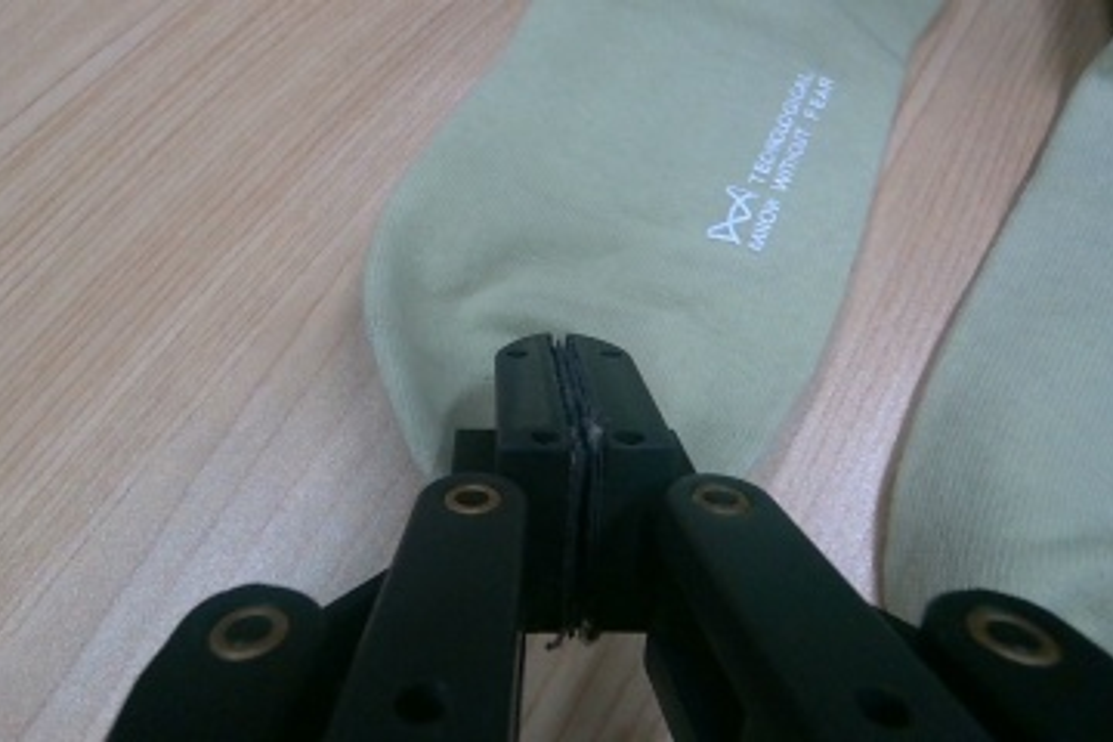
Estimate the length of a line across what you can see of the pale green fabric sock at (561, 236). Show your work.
Actual span ~ 8.7 cm
Edges: (378, 236), (857, 236)
Span in pixels = 857 - 378 = 479 px
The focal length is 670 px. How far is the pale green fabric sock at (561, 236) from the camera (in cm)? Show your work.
Distance from the camera = focal length * actual span / span in pixels = 670 * 8.7 / 479 = 12.2 cm
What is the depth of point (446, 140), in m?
0.130
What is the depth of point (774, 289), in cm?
12.0
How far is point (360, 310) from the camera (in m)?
0.122
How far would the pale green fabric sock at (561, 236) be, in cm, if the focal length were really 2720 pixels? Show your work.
Distance from the camera = focal length * actual span / span in pixels = 2720 * 8.7 / 479 = 49.4 cm
